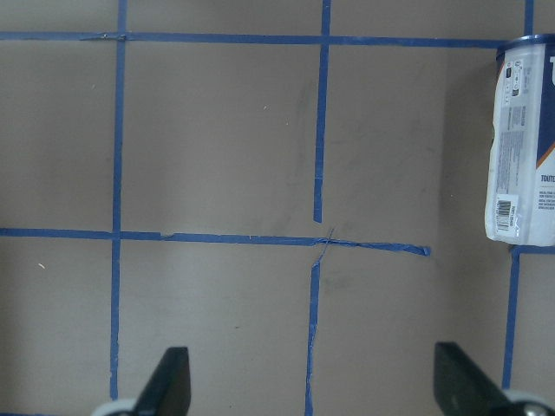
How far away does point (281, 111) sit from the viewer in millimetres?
475

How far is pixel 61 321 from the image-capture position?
496 mm

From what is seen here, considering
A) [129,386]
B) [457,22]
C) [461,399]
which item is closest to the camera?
[461,399]

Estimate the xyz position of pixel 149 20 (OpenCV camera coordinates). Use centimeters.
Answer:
(-15.2, -22.3, 47.3)

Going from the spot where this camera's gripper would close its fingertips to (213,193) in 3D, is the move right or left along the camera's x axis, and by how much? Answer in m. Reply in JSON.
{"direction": "left", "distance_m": 0.090}

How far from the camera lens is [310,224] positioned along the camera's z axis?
1.582ft

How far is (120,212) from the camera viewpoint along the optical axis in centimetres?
48.7

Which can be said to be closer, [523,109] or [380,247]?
[523,109]

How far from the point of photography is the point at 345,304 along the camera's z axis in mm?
487

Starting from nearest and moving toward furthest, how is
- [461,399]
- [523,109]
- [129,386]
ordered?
[461,399] < [523,109] < [129,386]

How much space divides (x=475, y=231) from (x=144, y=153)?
40.6 cm

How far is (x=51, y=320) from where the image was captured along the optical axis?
0.496 meters

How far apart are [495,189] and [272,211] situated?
9.66 inches

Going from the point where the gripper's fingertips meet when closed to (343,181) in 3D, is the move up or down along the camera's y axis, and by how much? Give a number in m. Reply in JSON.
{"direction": "up", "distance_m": 0.091}

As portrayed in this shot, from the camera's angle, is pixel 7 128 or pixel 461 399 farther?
pixel 7 128

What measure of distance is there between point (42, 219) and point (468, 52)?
0.545m

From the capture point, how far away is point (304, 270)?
1.593ft

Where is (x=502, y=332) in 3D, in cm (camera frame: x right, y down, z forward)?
(27.0, 14.8, 48.4)

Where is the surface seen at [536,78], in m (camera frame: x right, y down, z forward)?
(0.255, -0.130, 0.397)

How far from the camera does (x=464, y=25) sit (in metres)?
0.466

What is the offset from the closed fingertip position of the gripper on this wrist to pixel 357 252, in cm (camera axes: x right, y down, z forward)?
(8.2, -0.6, 32.2)

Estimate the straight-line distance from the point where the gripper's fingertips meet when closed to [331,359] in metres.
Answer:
0.357

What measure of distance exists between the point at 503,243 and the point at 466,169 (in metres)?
0.100

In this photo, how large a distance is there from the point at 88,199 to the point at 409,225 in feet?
1.268

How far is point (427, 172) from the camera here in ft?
1.561

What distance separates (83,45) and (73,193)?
177 millimetres

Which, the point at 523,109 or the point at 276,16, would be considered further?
the point at 276,16
